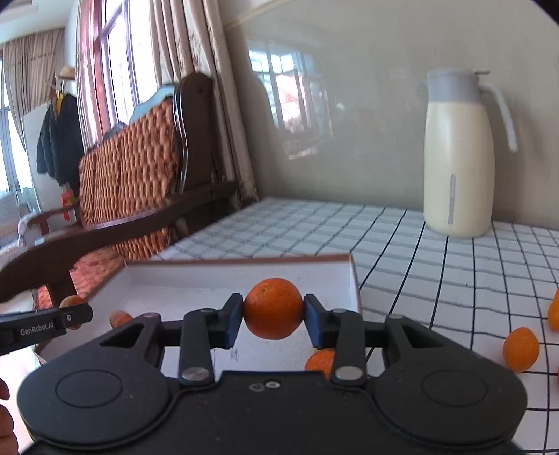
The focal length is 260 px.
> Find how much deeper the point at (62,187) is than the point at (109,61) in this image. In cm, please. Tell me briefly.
42.3cm.
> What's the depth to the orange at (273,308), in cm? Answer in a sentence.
Its depth is about 12.6cm.
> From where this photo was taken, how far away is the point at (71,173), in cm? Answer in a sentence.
The depth is 164.8cm.
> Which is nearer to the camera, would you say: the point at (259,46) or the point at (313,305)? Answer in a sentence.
That would be the point at (313,305).
